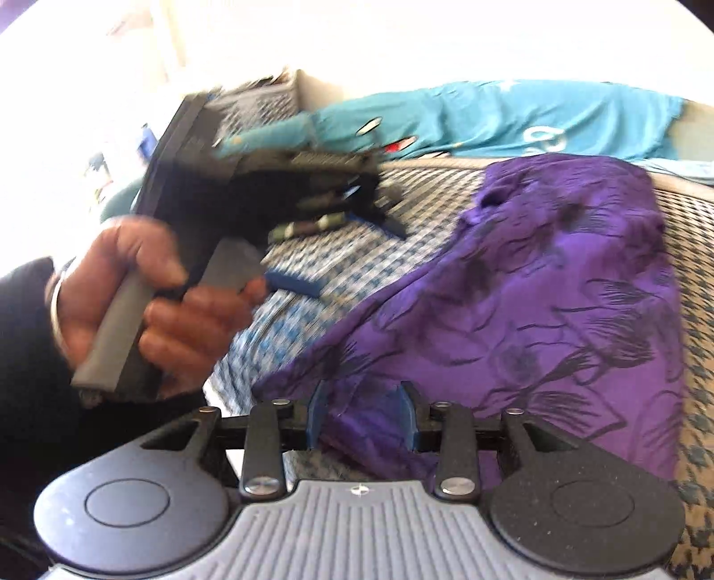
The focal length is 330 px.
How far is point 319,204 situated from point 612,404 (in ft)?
0.642

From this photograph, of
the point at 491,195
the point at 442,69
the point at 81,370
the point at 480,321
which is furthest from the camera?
the point at 442,69

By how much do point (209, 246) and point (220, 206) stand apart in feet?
0.071

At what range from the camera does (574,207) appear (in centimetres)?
24.9

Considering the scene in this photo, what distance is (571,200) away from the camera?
0.254 meters

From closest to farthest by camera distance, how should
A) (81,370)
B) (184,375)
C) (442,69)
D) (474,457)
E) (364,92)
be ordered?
(474,457)
(81,370)
(184,375)
(442,69)
(364,92)

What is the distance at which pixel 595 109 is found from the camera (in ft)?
1.237

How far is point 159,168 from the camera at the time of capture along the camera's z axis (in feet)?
0.441

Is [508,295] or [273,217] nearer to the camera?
[273,217]

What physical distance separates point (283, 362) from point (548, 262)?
0.227 metres

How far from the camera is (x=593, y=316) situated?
182 millimetres

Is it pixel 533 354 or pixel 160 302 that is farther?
pixel 533 354

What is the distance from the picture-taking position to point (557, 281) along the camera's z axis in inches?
8.44

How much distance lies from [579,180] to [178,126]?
1.183ft

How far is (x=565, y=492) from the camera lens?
48 millimetres

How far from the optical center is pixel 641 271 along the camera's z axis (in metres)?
0.192

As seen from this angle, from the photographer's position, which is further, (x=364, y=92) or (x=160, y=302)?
(x=364, y=92)

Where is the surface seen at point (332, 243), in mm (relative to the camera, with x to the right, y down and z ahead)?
(-33, -82, 410)

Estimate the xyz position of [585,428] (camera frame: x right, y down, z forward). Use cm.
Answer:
(11.4, 6.0, 13.1)

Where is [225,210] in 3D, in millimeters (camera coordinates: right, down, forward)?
(-70, -52, 161)

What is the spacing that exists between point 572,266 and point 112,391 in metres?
0.300

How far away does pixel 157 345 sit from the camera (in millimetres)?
131

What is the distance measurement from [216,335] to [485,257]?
196 mm
